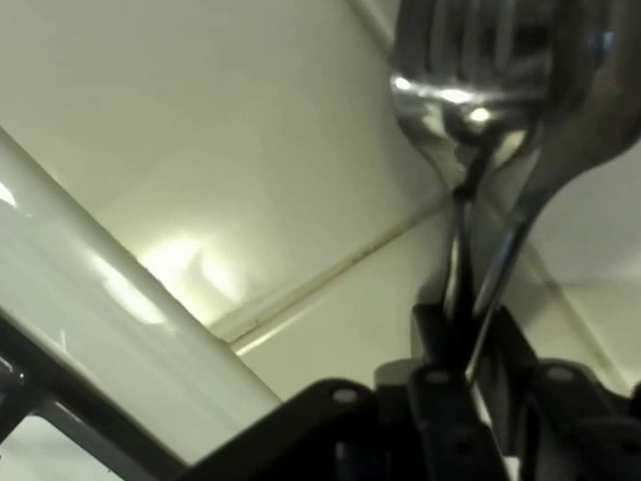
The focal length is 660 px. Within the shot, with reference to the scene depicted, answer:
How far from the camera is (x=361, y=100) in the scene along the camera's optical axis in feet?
0.485

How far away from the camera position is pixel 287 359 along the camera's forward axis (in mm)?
185

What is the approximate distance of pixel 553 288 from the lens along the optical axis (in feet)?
0.555

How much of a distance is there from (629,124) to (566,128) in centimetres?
1.2

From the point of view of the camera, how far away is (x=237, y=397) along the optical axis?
194 millimetres

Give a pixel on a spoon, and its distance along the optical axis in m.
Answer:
[621,57], 0.114 m

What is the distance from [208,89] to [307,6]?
2.8 centimetres

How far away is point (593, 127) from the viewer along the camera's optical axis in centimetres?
12.2

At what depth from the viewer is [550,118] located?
12.2 centimetres

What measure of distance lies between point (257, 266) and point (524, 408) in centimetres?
7.6

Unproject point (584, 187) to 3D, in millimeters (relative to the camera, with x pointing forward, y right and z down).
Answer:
(155, 63, -13)

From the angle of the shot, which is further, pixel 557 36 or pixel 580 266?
pixel 580 266

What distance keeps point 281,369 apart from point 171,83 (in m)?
0.084

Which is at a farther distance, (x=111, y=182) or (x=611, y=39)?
(x=111, y=182)

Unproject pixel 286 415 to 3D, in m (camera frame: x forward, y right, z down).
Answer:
(0.112, -0.006, 0.030)

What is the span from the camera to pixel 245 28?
0.464 feet

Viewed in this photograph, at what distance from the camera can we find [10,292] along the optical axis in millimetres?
183

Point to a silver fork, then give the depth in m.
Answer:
(473, 88), 0.123 m

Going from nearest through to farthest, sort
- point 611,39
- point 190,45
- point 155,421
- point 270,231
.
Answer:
point 611,39, point 190,45, point 270,231, point 155,421
